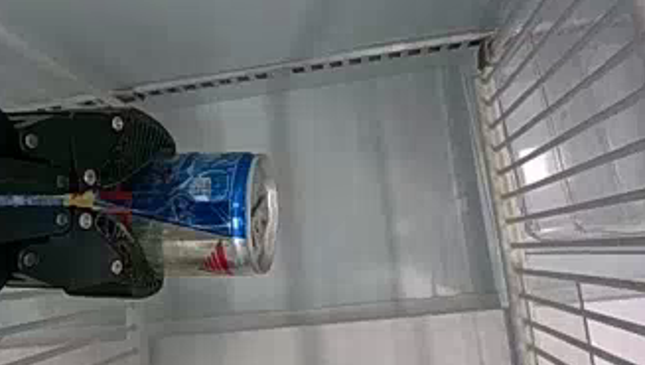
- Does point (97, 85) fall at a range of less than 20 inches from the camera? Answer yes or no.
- yes
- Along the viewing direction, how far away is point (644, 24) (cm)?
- Maybe 15.0 centimeters.
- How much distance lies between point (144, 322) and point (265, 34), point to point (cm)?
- Best guess: 23.4 centimeters.
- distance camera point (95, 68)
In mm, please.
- That's 284 millimeters.
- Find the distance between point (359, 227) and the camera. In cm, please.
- It's roughly 33.3 centimeters from the lens.
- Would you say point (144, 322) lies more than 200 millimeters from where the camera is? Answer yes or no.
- yes
